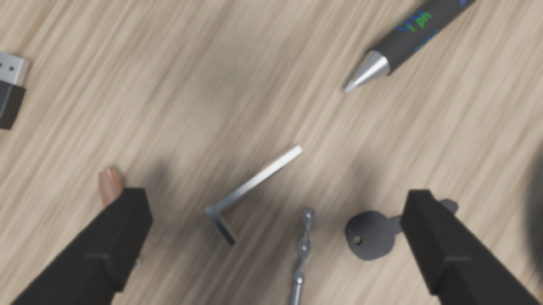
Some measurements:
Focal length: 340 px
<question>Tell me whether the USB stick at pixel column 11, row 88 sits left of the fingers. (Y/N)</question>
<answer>Y</answer>
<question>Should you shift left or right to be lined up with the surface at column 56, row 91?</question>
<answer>The surface at column 56, row 91? left.</answer>
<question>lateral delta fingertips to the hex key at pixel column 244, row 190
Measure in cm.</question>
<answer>It comes to 1.4cm left.</answer>
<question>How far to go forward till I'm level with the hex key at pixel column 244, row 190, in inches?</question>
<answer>1.3in.</answer>
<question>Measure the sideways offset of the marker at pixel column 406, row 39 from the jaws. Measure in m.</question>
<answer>From here, 0.055m right.</answer>
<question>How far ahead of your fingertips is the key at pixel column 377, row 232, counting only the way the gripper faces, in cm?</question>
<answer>Around 2.7cm forward.</answer>
